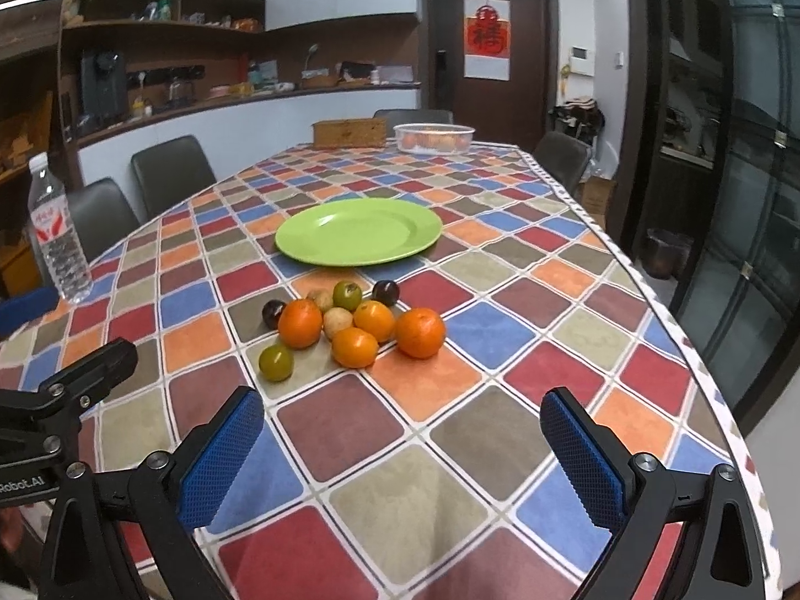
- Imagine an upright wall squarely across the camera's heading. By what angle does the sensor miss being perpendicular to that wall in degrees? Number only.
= 55
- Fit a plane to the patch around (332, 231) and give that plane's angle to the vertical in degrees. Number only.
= 86
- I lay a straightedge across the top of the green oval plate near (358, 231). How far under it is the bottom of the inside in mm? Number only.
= 15
